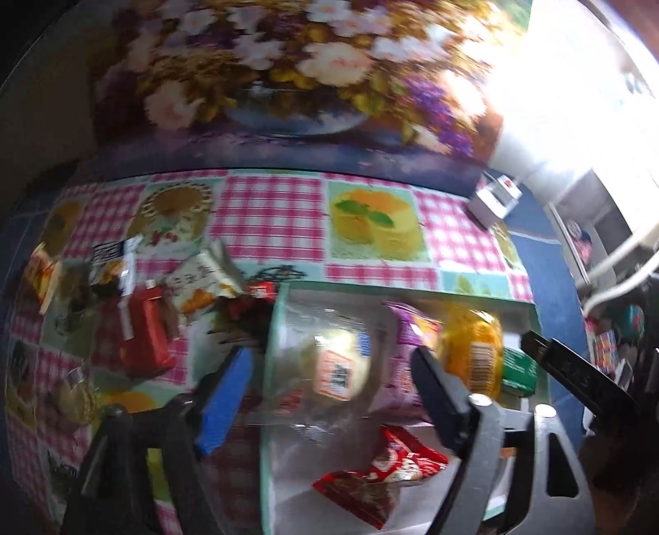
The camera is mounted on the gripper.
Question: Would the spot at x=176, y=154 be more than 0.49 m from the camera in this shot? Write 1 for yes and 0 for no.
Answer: 0

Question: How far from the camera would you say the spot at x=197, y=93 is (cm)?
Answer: 20.7 cm

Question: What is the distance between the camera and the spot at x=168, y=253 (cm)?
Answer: 22.9 cm

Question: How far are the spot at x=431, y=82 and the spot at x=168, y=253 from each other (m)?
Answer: 0.360 m

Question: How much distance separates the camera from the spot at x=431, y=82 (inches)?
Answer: 8.3 in

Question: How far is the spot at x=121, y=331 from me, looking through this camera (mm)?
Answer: 158 mm

